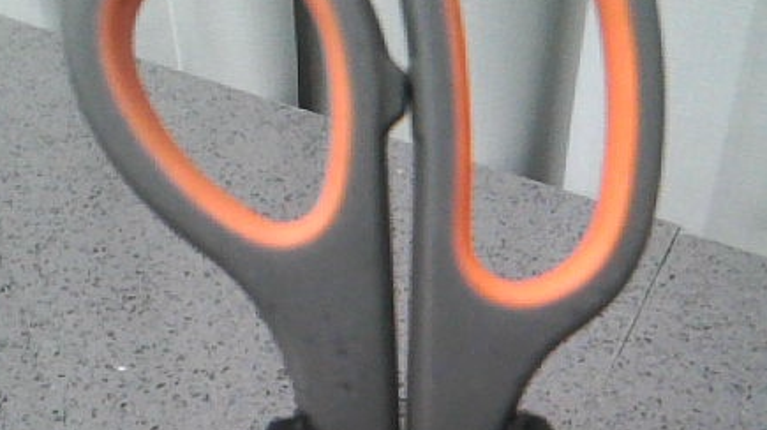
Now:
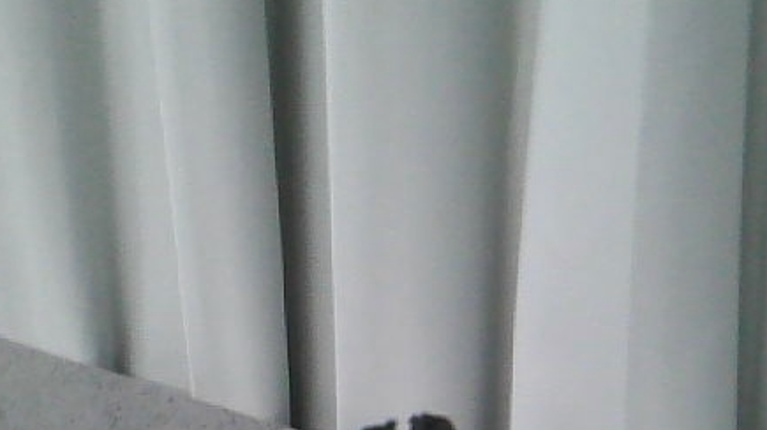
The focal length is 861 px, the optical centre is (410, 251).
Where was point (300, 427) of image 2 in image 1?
[311, 109]
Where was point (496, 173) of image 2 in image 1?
out of view
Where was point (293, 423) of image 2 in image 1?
[302, 105]
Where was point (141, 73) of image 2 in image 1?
out of view
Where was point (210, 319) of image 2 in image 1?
out of view
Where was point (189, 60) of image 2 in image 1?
out of view
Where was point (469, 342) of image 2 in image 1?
out of view
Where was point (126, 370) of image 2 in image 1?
hidden
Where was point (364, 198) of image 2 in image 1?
out of view
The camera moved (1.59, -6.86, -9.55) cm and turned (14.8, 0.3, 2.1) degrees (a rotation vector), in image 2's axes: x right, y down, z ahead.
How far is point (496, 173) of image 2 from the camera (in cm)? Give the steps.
Same point in image 1: out of view, so can't triangulate
Depth ≈ 47.5 cm
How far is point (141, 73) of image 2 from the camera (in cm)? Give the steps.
Same point in image 1: out of view, so can't triangulate
Depth ≈ 57.2 cm
